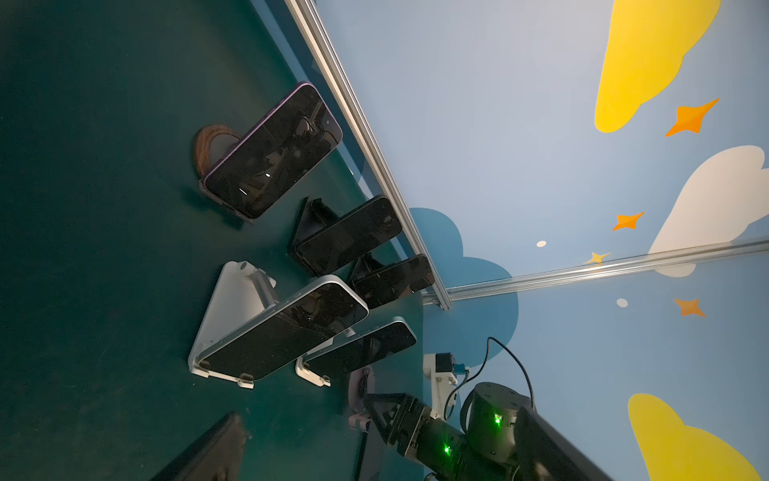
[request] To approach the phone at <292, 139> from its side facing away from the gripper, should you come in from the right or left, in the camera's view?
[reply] left
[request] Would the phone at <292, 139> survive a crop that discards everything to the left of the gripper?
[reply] no
